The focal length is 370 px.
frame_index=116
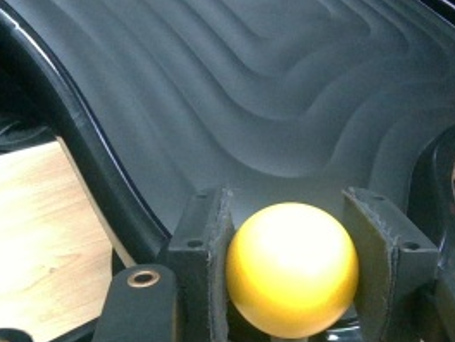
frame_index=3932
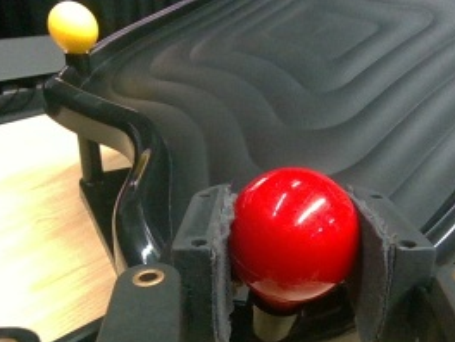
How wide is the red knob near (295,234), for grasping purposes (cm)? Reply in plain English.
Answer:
The estimated width of the red knob near (295,234) is 3.3 cm.
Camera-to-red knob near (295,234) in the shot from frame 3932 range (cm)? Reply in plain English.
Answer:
Seen from the camera, the red knob near (295,234) in the shot from frame 3932 lies at a depth of 8.3 cm.
